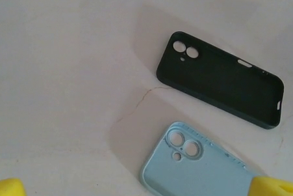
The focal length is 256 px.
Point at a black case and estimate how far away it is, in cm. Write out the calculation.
Pixel: (219, 79)
Edges: (163, 53), (281, 105)
Apparent size = sqrt((281 - 163)^2 + (105 - 53)^2) = 129 px
Real size ≈ 15.1 cm
Depth = focal length * real size / apparent size = 256 * 15.1 / 129 = 30.0 cm
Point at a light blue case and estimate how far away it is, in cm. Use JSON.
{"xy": [203, 181], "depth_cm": 24.3}
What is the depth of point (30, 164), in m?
0.224
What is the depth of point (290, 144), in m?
0.282
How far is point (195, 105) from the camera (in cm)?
28.2
